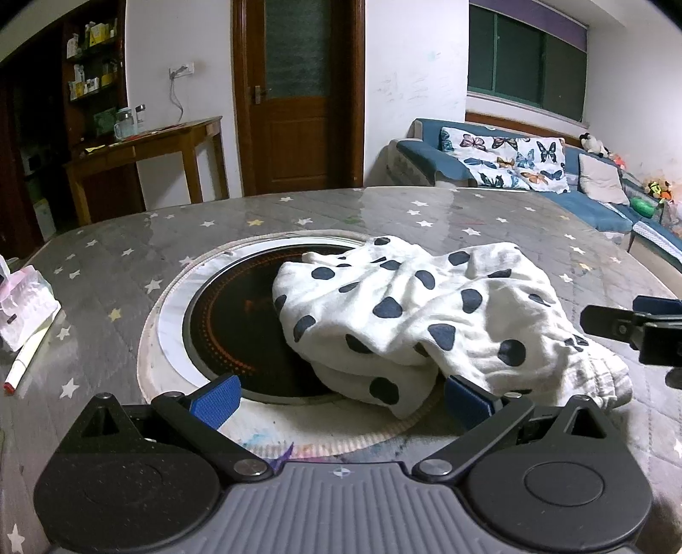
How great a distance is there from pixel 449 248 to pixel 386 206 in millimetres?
159

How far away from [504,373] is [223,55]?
2.305 meters

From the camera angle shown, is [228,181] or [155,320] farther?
[228,181]

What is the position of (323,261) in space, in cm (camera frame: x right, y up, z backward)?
(-1.7, 3.7, -31.2)

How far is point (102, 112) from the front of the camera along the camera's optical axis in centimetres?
160.5

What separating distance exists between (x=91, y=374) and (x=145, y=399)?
0.078 meters

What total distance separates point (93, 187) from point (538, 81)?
14.180 ft

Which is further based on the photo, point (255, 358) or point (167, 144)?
point (167, 144)

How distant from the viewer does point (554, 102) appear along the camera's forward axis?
232.3 cm

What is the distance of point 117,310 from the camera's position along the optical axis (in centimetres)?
29.5

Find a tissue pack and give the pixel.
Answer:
(24,303)

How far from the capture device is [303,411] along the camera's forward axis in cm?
20.8

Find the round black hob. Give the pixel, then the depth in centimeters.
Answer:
(239, 324), 28.8 centimeters

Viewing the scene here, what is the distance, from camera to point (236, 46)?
4.880 feet

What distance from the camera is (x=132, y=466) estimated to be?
51mm

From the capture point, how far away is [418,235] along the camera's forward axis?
42.8 cm

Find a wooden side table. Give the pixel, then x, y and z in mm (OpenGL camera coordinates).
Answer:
[145,154], at (-937, 696, -1189)

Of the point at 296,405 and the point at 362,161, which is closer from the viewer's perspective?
the point at 296,405

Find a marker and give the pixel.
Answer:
[26, 358]

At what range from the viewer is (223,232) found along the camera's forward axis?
444 millimetres

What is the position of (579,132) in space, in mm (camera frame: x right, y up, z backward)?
(2509, 1746, -2251)
